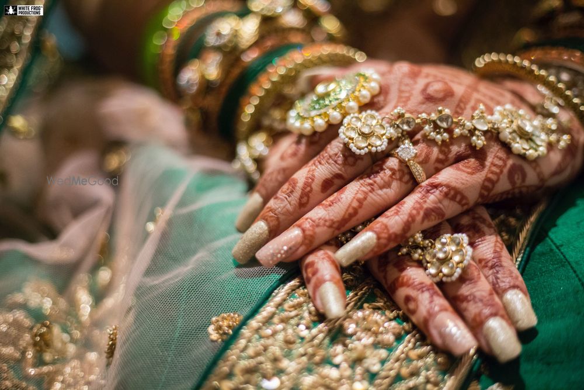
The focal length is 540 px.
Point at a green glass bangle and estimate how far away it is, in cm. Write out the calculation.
Position in the image: (243, 87)
Edge pixels: (219, 133), (292, 43)
Size in the image = √((292 - 219)² + (133 - 43)²) = 116 px
Physical size ≈ 6.0 cm
Distance = focal length · physical size / size in the image = 540 · 6.0 / 116 = 27.9 cm
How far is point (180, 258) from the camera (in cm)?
20.6
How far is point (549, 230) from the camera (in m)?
0.201
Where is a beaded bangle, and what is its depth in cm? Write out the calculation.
Position in the image: (275, 87)
Edge pixels: (233, 165), (324, 43)
Size in the image = √((324 - 233)² + (165 - 43)²) = 152 px
Physical size ≈ 7.3 cm
Distance = focal length · physical size / size in the image = 540 · 7.3 / 152 = 25.9 cm
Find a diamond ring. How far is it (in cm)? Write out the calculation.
Position in the image: (409, 158)
Edge pixels: (400, 140), (422, 181)
Size in the image = √((422 - 400)² + (181 - 140)²) = 47 px
Physical size ≈ 1.7 cm
Distance = focal length · physical size / size in the image = 540 · 1.7 / 47 = 19.5 cm
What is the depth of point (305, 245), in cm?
18.5
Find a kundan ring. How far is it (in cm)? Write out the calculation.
Position in the image: (440, 255)
Edge pixels: (400, 248), (469, 259)
Size in the image = √((469 - 400)² + (259 - 248)²) = 70 px
Physical size ≈ 2.4 cm
Distance = focal length · physical size / size in the image = 540 · 2.4 / 70 = 18.5 cm
